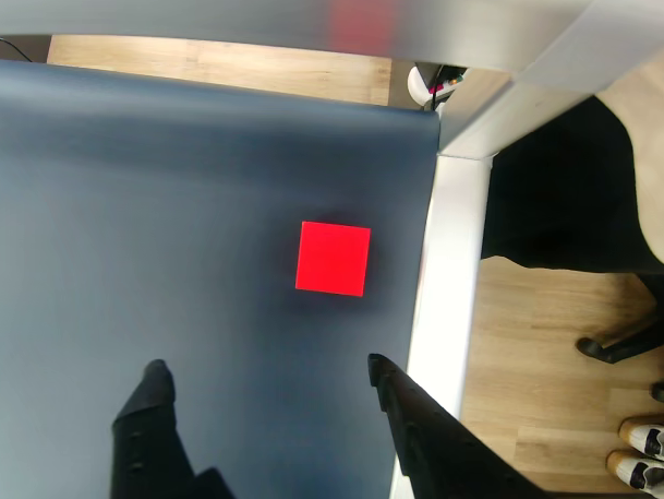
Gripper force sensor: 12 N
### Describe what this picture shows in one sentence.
A red block sits on a dark blue-grey surface with a pale metal frame around it, with two black gripper fingers at the bottom and a wooden floor visible beyond.

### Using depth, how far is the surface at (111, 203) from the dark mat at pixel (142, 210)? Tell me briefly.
The surface at (111, 203) and the dark mat at pixel (142, 210) sit about 2.1cm from each other.

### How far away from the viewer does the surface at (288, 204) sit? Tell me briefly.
The surface at (288, 204) has a depth from the camera of 17.5cm.

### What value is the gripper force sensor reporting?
The gripper force sensor reads 12 N.

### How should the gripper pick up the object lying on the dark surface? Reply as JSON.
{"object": "red block", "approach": "from above", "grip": "close the fingers on two opposite sides", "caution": "keep clear of the metal frame nearby"}

